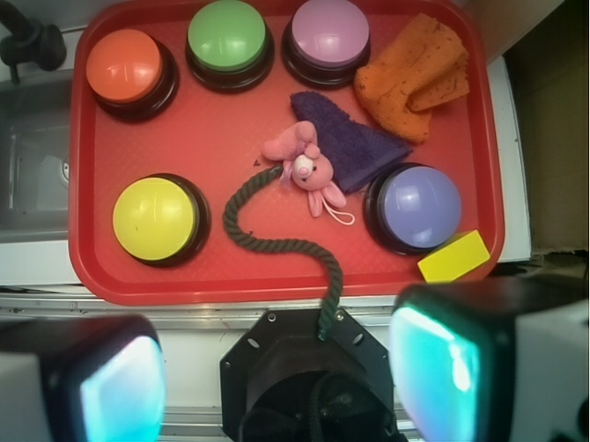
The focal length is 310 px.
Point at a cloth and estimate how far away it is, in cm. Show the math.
Location: (412, 75)
Edge pixels: (375, 121), (459, 37)
Apparent size = √((459 - 375)² + (121 - 37)²) = 119 px
Real size ≈ 9.6 cm
Depth = focal length × real size / apparent size = 310 × 9.6 / 119 = 25.0 cm
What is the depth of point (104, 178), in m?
0.285
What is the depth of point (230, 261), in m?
0.286
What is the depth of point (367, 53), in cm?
28.2
